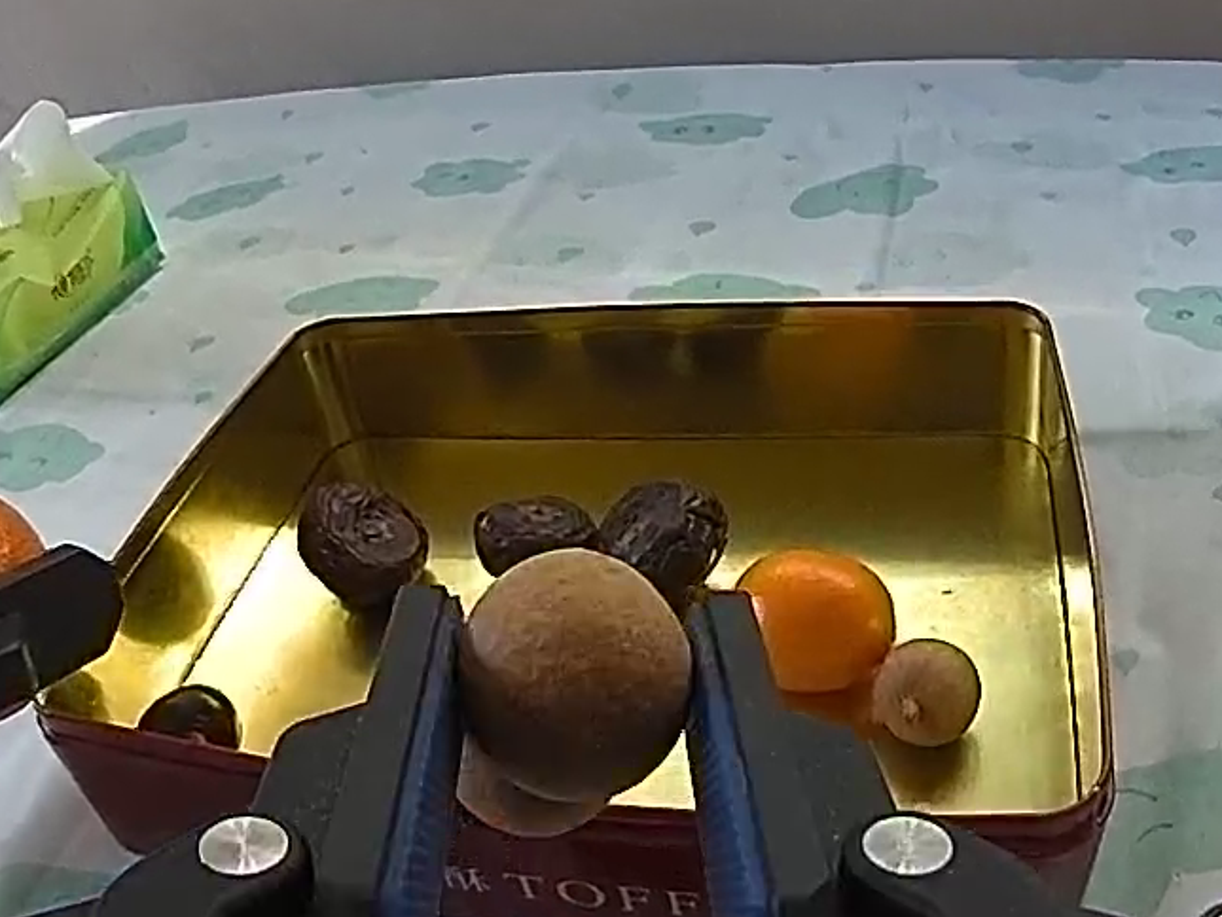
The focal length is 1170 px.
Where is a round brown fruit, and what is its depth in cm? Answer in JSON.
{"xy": [576, 650], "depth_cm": 10.8}
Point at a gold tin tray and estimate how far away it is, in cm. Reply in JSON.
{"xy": [914, 438], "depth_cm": 34.3}
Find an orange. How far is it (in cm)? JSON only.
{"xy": [828, 616], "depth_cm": 25.7}
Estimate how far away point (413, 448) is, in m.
0.389
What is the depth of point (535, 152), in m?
0.608
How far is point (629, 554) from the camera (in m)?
0.291
